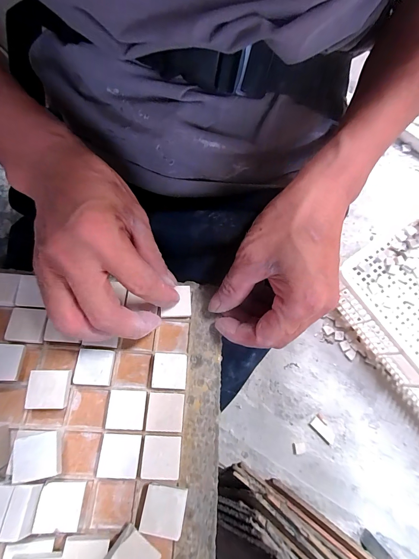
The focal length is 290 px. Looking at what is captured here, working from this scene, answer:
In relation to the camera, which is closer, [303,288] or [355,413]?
[303,288]

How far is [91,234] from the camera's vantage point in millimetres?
174

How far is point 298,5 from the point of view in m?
0.174

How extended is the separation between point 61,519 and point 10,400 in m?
0.086

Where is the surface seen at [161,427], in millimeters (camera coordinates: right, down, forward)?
(-34, 104, 206)

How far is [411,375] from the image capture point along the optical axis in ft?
2.419

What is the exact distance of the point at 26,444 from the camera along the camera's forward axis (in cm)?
18.6

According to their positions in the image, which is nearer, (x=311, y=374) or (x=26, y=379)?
(x=26, y=379)

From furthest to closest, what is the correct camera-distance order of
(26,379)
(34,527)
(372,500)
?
(372,500) → (26,379) → (34,527)

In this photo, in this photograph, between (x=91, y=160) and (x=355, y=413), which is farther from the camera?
(x=355, y=413)

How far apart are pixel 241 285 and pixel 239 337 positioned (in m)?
0.039

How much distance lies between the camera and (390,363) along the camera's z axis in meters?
0.789

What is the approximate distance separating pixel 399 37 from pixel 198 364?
0.934 feet

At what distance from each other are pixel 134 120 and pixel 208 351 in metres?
0.196

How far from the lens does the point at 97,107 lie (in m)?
0.243

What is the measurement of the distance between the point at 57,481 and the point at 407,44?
37.6cm

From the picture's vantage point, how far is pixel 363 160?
0.192 meters

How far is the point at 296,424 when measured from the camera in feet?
2.624

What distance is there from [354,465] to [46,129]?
0.969 meters

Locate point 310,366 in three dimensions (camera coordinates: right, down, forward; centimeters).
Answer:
(28.8, 25.0, 83.8)

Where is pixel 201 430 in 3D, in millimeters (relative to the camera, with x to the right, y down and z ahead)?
(-6, 110, 214)

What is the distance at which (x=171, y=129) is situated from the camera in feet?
0.730

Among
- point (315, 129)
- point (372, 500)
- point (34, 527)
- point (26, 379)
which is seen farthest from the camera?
point (372, 500)
